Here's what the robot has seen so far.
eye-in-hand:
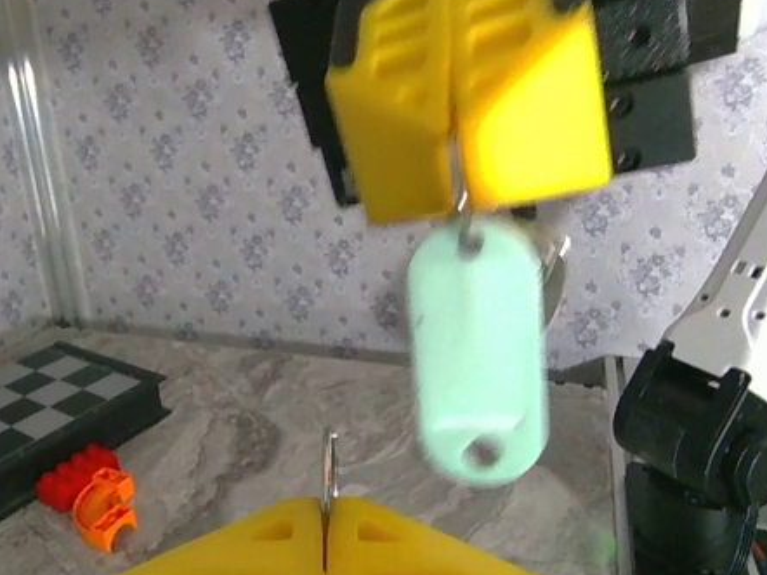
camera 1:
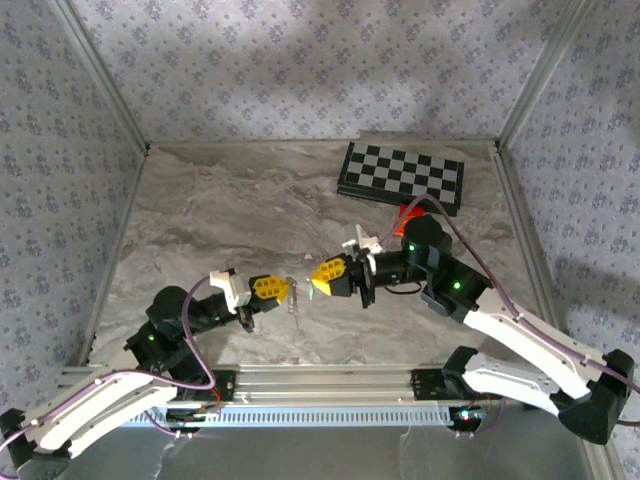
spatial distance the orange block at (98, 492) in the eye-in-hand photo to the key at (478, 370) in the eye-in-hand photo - 19.9 inches
